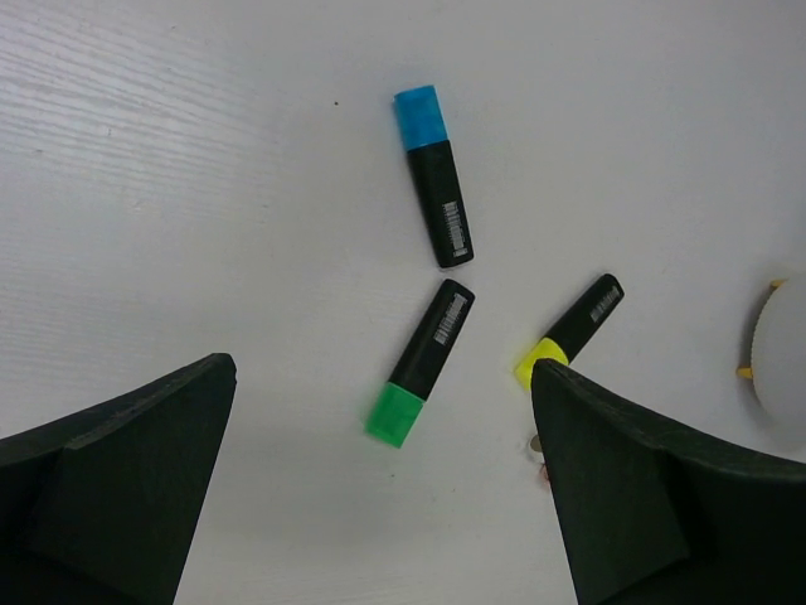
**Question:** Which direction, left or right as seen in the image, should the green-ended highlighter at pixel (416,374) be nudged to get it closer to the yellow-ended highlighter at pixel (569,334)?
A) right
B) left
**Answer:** A) right

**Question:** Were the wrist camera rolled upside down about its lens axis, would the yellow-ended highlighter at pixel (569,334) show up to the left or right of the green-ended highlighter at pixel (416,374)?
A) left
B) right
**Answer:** A) left

